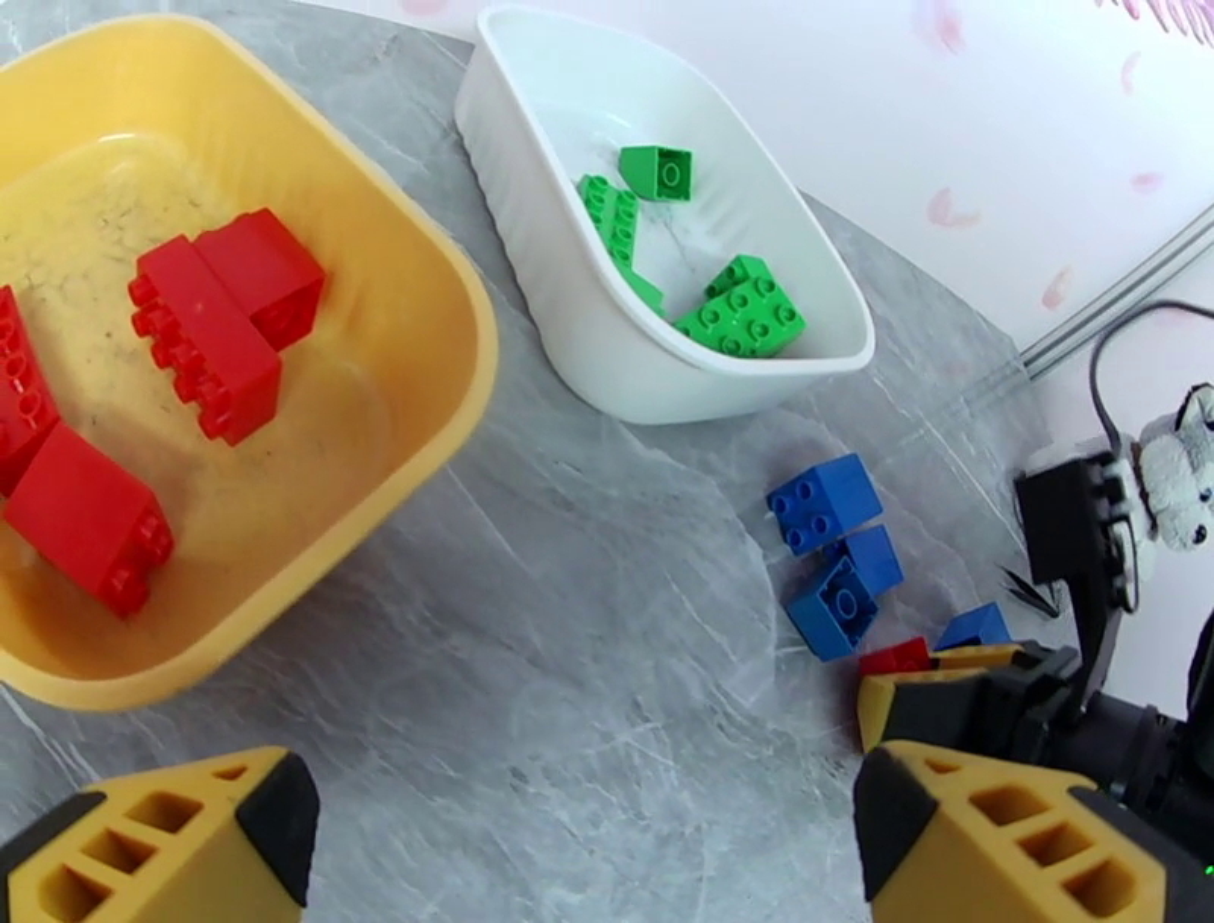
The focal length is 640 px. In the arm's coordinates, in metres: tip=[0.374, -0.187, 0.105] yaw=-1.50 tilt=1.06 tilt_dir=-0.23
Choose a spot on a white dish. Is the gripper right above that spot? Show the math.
White dish: pixel (515, 184)
Spot straight below the gripper: (436, 785)
Offset right in the image ≈ -0.007 m (measured in the arm's xy plane; from this camera angle, the point appears right of the landing spot)
Offset up in the image ≈ 0.218 m
Image right, in the arm's axes = (cos(yaw), sin(yaw)) = (cos(-1.50), sin(-1.50)) = (0.071, -0.997)
Image up, in the arm's axes = (-sin(yaw), cos(yaw)) = (0.997, 0.071)
Move = offset right × image right + offset up × image up = -0.007 × (0.071, -0.997) + 0.218 × (0.997, 0.071) = (0.217, 0.022) m
Target = tip + move = (0.374, -0.187) + (0.217, 0.022) = (0.591, -0.165) m
Distance to move = √(0.217² + 0.022²) = 0.218 m
Lined up (within 0.02 m)? 0.218 ≥ 0.02, so no
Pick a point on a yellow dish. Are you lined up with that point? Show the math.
Yellow dish: pixel (456, 334)
Spot straight below the gripper: (436, 785)
Offset right in the image ≈ -0.022 m (measured in the arm's xy plane; from this camera angle, the point appears right of the landing spot)
Offset up in the image ≈ 0.115 m
Image right, in the arm's axes = (cos(yaw), sin(yaw)) = (cos(-1.50), sin(-1.50)) = (0.071, -0.997)
Image up, in the arm's axes = (-sin(yaw), cos(yaw)) = (0.997, 0.071)
Move = offset right × image right + offset up × image up = -0.022 × (0.071, -0.997) + 0.115 × (0.997, 0.071) = (0.113, 0.030) m
Target = tip + move = (0.374, -0.187) + (0.113, 0.030) = (0.487, -0.157) m
Distance to move = √(0.113² + 0.030²) = 0.117 m
Lined up (within 0.02 m)? 0.117 ≥ 0.02, so no
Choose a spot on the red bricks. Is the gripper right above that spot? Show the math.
Red bricks: pixel (204, 327)
Spot straight below the gripper: (436, 785)
Offset right in the image ≈ -0.095 m
Offset up in the image ≈ 0.109 m
Image right, in the arm's axes = (cos(yaw), sin(yaw)) = (cos(-1.50), sin(-1.50)) = (0.071, -0.997)
Image up, in the arm's axes = (-sin(yaw), cos(yaw)) = (0.997, 0.071)
Move = offset right × image right + offset up × image up = -0.095 × (0.071, -0.997) + 0.109 × (0.997, 0.071) = (0.102, 0.102) m
Target = tip + move = (0.374, -0.187) + (0.102, 0.102) = (0.476, -0.085) m
Distance to move = √(0.102² + 0.102²) = 0.144 m
Lined up (within 0.02 m)? 0.144 ≥ 0.02, so no
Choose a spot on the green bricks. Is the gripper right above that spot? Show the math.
Green bricks: pixel (744, 304)
Spot straight below the gripper: (436, 785)
Offset right in the image ≈ 0.103 m
Offset up in the image ≈ 0.195 m
Image right, in the arm's axes = (cos(yaw), sin(yaw)) = (cos(-1.50), sin(-1.50)) = (0.071, -0.997)
Image up, in the arm's axes = (-sin(yaw), cos(yaw)) = (0.997, 0.071)
Move = offset right × image right + offset up × image up = 0.103 × (0.071, -0.997) + 0.195 × (0.997, 0.071) = (0.202, -0.089) m
Target = tip + move = (0.374, -0.187) + (0.202, -0.089) = (0.576, -0.276) m
Distance to move = √(0.202² + (-0.089)²) = 0.221 m
Lined up (within 0.02 m)? 0.221 ≥ 0.02, so no
